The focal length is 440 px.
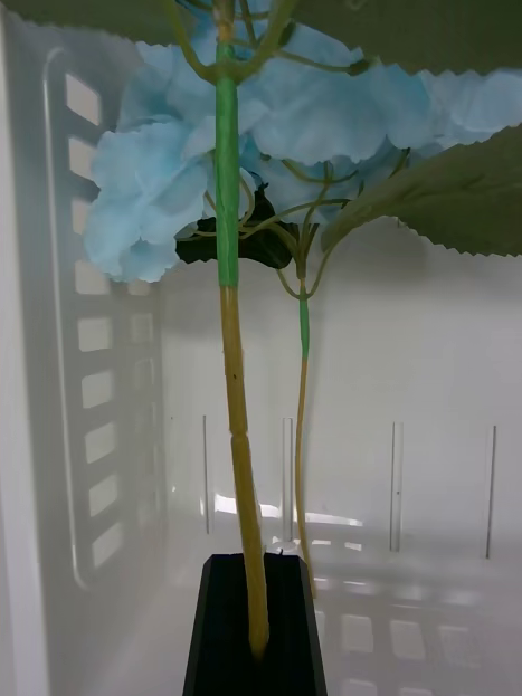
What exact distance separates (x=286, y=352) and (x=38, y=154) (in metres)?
0.152

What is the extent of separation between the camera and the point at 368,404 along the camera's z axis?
9.66 inches

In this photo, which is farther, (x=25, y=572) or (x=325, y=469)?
(x=325, y=469)

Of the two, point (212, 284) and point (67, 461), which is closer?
point (67, 461)

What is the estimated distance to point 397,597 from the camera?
0.802 ft

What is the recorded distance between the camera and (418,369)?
239 mm

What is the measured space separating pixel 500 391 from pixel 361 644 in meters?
0.149

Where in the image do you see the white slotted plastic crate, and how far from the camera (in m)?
[93,416], 0.202 m

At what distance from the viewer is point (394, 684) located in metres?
0.196

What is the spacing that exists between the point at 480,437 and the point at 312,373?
0.096 metres

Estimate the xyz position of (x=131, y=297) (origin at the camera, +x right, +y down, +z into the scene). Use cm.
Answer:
(-6.9, -2.7, 23.1)

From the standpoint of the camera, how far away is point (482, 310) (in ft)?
0.753

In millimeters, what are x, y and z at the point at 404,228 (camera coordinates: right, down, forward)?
(76, -64, 233)

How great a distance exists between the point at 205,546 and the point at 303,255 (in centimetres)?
18.0

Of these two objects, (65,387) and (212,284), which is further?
(212,284)

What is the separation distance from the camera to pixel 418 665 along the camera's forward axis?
0.208 m

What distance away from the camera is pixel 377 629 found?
23.0 cm

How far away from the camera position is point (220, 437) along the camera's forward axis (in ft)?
0.856
